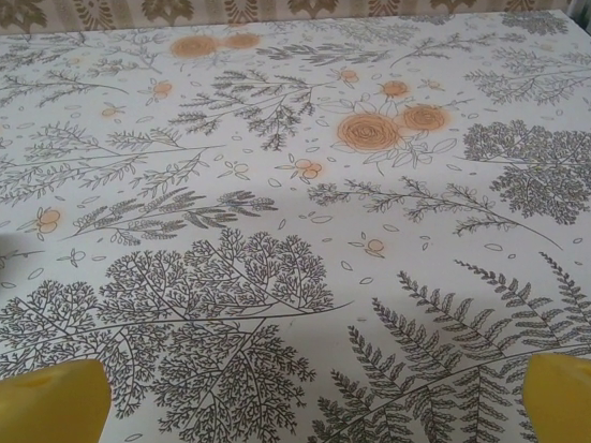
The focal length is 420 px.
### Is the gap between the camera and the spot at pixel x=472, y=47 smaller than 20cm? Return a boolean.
false

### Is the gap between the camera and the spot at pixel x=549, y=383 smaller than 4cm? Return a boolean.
false

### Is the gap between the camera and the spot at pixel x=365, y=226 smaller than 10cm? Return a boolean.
false

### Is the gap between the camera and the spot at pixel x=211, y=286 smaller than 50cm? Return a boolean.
true

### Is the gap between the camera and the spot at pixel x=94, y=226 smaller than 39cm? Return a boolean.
true

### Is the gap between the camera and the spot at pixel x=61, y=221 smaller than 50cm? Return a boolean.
true

